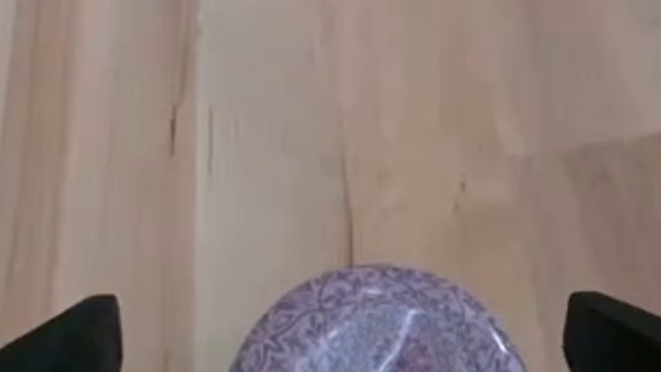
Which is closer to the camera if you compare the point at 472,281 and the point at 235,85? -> The point at 472,281, it seems.
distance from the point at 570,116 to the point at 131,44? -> Somewhere around 147 mm.
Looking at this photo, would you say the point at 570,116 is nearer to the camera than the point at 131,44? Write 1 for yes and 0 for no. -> 1
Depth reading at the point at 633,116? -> Roughly 199 mm.
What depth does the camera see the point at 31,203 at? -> I'd estimate 224 mm.
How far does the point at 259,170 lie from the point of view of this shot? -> It's 214 mm away.
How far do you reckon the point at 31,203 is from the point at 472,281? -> Roughly 140 mm.
